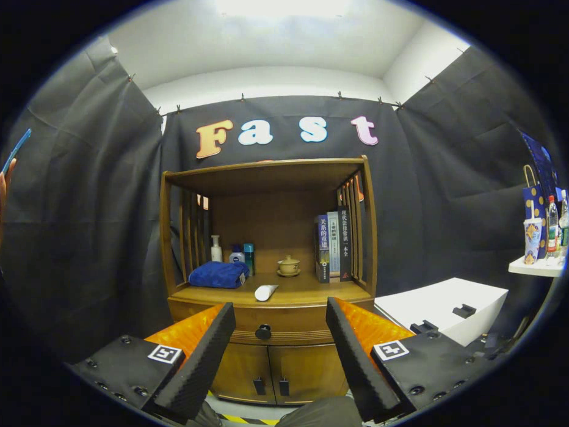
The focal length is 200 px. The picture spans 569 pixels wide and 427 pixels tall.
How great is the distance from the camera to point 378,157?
1.271 m

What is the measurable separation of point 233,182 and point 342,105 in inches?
52.85

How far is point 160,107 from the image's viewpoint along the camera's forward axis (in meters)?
1.392

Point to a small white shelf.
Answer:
(536,267)

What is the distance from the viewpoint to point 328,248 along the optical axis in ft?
2.082

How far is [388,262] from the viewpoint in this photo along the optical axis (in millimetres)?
1127

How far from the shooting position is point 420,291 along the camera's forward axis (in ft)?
2.200

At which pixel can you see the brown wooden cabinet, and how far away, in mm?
(269, 361), 430 mm

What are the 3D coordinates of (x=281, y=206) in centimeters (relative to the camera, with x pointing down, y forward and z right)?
(-3.8, 88.6, -1.5)

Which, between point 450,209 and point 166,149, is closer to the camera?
point 450,209

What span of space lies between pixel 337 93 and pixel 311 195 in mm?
1399

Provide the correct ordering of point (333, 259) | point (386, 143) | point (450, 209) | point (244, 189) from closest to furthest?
point (333, 259), point (244, 189), point (450, 209), point (386, 143)

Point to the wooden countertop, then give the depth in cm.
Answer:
(306,294), 52.4 cm

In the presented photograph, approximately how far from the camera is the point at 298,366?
0.423 meters

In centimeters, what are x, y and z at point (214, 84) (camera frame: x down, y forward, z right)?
(-156.7, 157.8, -71.6)

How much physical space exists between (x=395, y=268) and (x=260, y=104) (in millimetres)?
1748

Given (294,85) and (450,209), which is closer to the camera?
(450,209)

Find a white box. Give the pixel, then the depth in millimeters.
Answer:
(440, 303), 497 millimeters

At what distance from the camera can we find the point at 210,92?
1546mm

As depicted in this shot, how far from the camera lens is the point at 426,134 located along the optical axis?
1154mm

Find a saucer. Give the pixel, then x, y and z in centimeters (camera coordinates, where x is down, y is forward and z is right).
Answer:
(289, 275), at (27.7, 74.3, 1.9)

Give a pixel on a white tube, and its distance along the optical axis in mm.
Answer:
(265, 292), 488 mm

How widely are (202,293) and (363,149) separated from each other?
54.23 inches
